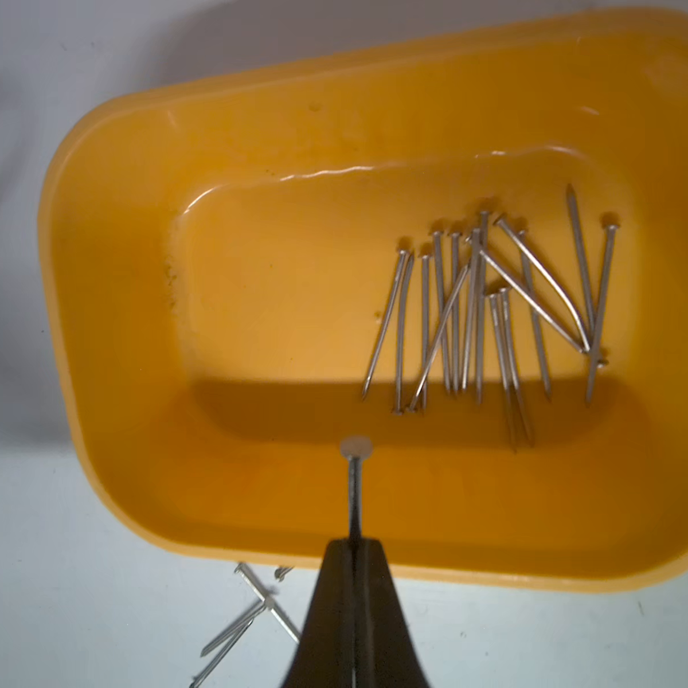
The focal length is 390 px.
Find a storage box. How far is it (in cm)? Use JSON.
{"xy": [218, 488], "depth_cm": 18.6}
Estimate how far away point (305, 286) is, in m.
0.192
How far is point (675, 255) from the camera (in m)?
0.147
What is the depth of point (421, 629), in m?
0.215
